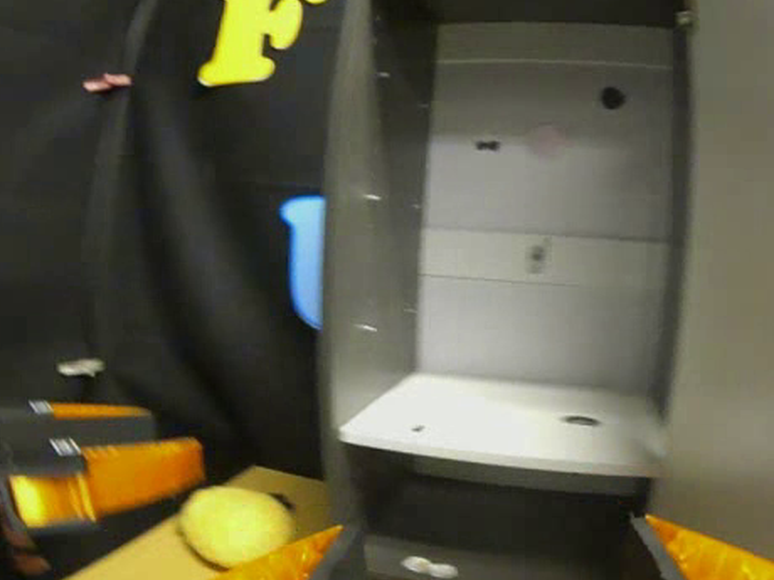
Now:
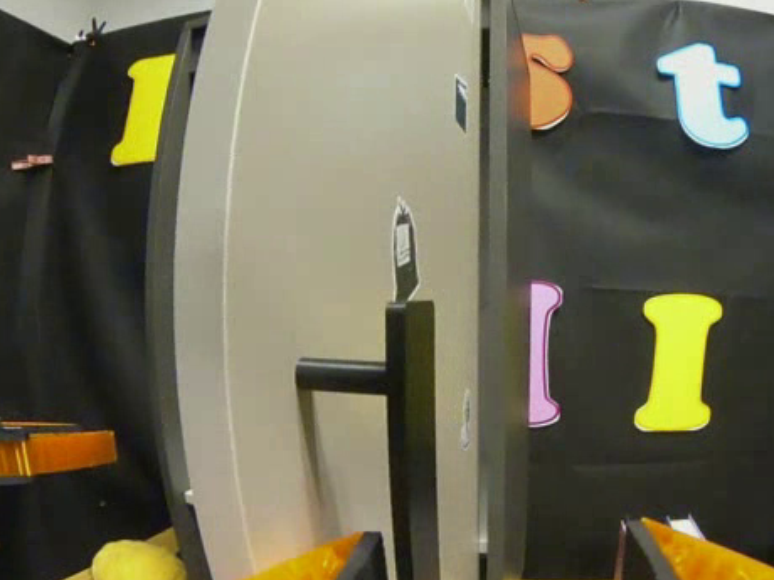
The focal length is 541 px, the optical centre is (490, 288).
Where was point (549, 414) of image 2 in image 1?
hidden
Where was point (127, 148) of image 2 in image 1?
[219, 68]
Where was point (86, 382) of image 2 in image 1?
[163, 313]
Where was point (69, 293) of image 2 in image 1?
[147, 220]
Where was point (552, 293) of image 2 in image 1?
hidden
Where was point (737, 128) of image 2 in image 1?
out of view
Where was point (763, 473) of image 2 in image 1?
out of view
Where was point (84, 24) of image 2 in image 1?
out of view
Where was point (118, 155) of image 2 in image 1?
[208, 75]
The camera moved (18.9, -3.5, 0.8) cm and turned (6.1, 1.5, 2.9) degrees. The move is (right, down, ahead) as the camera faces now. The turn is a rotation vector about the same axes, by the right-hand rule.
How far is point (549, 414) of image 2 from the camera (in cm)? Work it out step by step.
In image 1: hidden, so can't triangulate
Depth by eye ≈ 91.7 cm
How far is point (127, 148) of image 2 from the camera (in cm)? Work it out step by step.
In image 1: (219, 68)
Lens distortion: too large to triangulate
Depth by eye ≈ 95.4 cm
